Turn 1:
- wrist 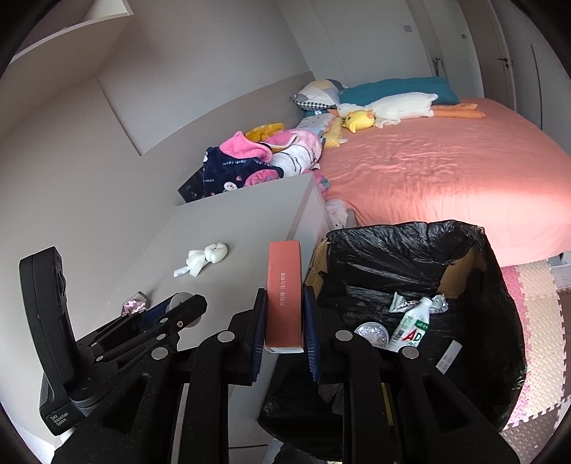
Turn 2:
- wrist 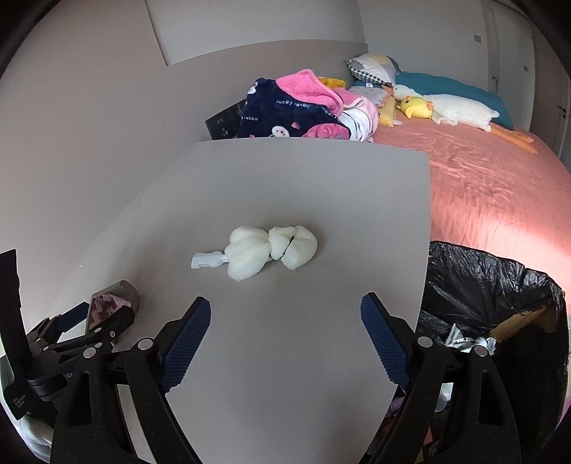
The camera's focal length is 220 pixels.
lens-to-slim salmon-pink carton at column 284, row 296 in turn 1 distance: 113 millimetres
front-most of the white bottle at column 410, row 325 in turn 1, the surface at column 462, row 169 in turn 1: the white bottle at column 410, row 325 in turn 1
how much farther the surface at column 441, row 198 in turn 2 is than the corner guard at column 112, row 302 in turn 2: 396 millimetres
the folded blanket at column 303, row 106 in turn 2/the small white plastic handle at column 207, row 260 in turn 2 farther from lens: the folded blanket
